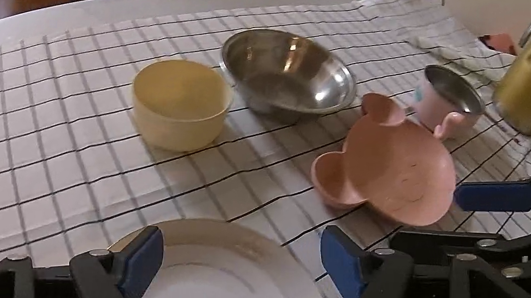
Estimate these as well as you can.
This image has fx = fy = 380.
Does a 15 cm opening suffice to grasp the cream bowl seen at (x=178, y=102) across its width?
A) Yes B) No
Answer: A)
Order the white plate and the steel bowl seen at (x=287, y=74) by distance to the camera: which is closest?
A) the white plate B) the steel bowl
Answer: A)
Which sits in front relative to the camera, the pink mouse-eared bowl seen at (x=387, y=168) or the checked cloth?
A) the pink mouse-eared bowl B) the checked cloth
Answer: B)
